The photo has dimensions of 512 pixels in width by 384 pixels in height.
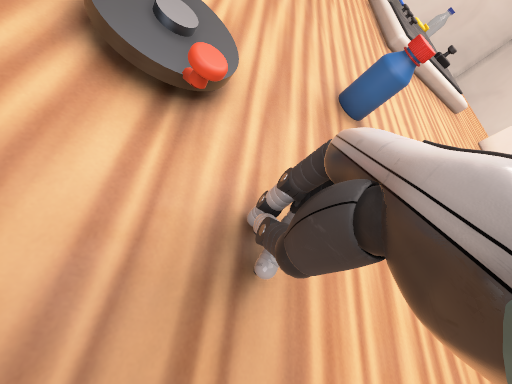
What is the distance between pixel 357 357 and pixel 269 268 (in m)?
0.11

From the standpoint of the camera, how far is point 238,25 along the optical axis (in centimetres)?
33.3

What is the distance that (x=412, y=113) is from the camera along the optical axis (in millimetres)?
646

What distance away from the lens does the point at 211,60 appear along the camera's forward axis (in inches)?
6.61

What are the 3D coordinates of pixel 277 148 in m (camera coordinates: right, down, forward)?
(0.021, -0.042, 0.264)

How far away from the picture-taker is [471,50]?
242.6 cm

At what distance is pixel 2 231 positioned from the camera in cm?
11.8

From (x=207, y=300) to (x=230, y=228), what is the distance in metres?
0.05

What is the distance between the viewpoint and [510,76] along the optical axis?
7.263 ft

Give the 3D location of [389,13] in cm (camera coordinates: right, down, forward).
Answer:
(43.6, -58.3, 89.3)

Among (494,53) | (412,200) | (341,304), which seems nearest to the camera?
(412,200)

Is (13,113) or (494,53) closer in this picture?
(13,113)

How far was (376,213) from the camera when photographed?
78 mm

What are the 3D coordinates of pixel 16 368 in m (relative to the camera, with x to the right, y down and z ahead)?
(-0.090, 0.066, 0.102)

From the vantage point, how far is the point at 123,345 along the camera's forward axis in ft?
0.41

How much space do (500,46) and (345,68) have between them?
2.91 meters

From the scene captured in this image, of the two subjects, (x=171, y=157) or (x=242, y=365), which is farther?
(x=171, y=157)

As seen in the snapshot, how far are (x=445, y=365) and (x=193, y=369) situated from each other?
0.26 metres

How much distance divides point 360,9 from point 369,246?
103.8 cm

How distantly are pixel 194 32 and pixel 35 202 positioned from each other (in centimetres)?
17.3

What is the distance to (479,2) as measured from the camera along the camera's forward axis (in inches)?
84.12

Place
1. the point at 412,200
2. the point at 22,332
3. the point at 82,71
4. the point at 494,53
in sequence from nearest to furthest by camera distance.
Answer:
the point at 412,200, the point at 22,332, the point at 82,71, the point at 494,53

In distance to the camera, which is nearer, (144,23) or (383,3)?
(144,23)
